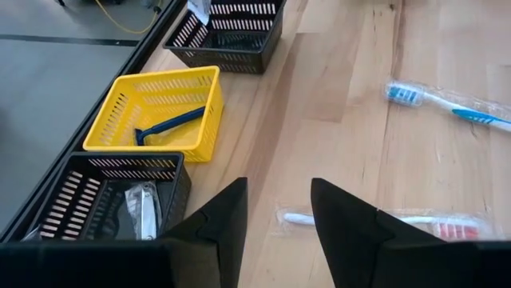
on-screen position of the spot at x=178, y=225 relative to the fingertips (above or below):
below
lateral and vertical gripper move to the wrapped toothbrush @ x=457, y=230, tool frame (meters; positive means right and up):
[+0.15, -0.08]
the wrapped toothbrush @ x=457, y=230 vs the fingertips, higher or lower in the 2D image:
lower
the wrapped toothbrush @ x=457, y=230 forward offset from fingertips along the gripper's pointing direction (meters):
0.08
